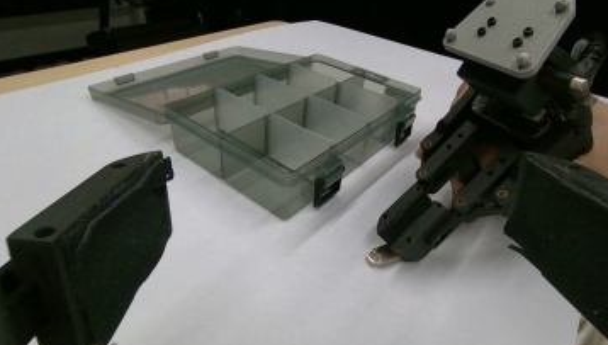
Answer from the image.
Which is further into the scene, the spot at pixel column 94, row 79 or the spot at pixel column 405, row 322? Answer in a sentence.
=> I think the spot at pixel column 94, row 79.
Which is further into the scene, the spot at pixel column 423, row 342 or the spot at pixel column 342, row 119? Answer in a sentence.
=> I think the spot at pixel column 342, row 119.
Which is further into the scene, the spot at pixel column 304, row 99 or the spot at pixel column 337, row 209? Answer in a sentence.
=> I think the spot at pixel column 304, row 99.
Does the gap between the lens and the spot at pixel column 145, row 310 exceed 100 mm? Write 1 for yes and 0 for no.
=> 1
